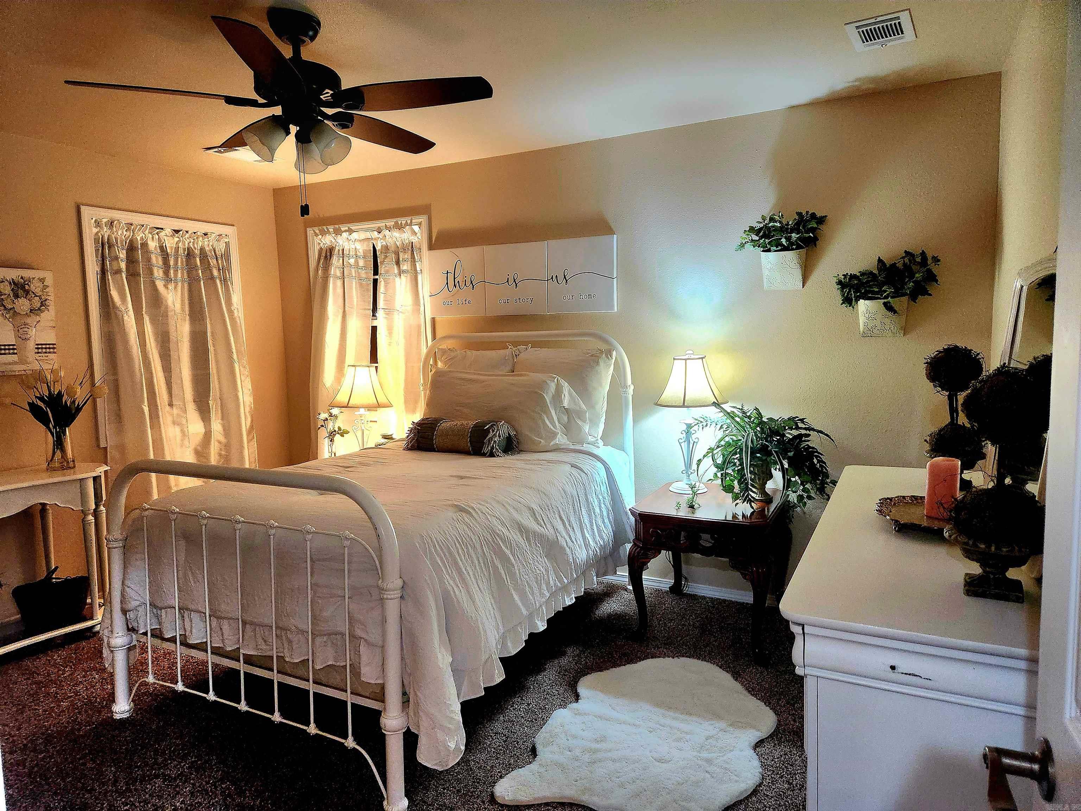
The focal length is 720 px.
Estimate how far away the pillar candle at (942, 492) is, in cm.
172.4
